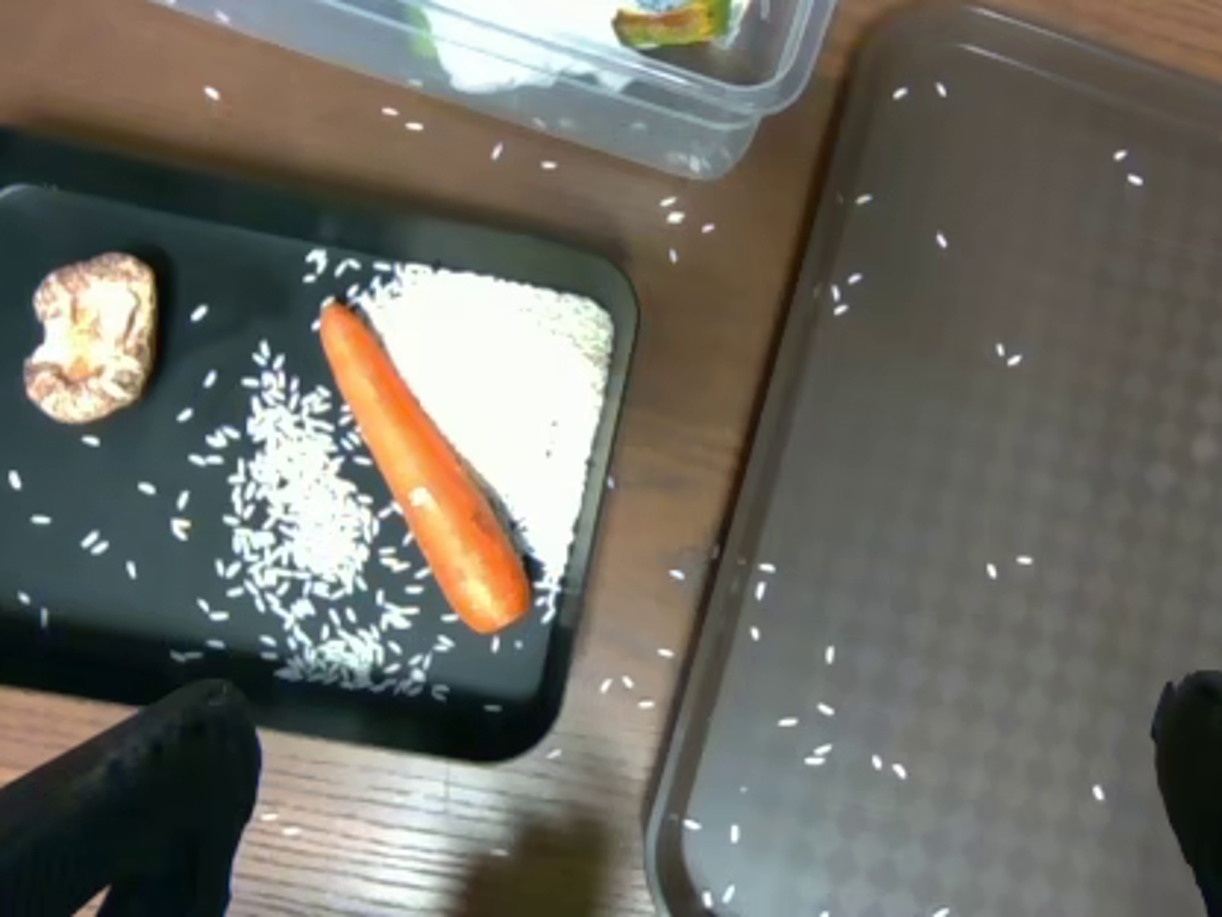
will need to grip the carrot, how wide is it
Tell me briefly. Answer: Maybe 2.5 cm.
Distance of the carrot from the lens? Answer in a sentence. Answer: That's 34.8 cm.
How long is the carrot in reality? Tell me briefly. Answer: Roughly 13.7 cm at its longest.
